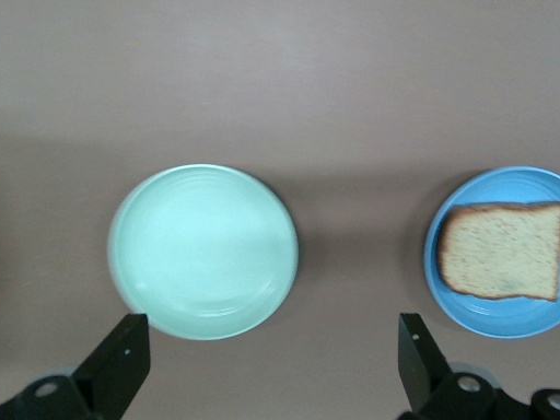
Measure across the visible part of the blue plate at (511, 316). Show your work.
Real size ≈ 19.4 cm
Edge pixels: (514, 167), (514, 337)
Size in pixels = 337 - 167 = 170 px
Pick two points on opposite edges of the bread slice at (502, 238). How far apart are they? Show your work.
Real size ≈ 10.7 cm
Edge pixels: (501, 298), (504, 204)
Size in pixels = √((504 - 501)² + (298 - 204)²) = 94 px
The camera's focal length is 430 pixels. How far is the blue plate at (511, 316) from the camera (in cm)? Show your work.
Distance = focal length · real size / size in pixels = 430 · 19.4 / 170 = 49.1 cm
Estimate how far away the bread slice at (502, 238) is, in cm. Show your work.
Distance = focal length · real size / size in pixels = 430 · 10.7 / 94 = 48.9 cm
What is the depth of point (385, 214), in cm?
48.0
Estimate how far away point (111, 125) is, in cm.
46.0
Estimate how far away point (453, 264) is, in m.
0.464
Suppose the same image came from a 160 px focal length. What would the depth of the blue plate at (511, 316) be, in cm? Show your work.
Distance = focal length · real size / size in pixels = 160 · 19.4 / 170 = 18.3 cm
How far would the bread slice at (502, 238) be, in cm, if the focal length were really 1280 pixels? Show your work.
Distance = focal length · real size / size in pixels = 1280 · 10.7 / 94 = 145.7 cm
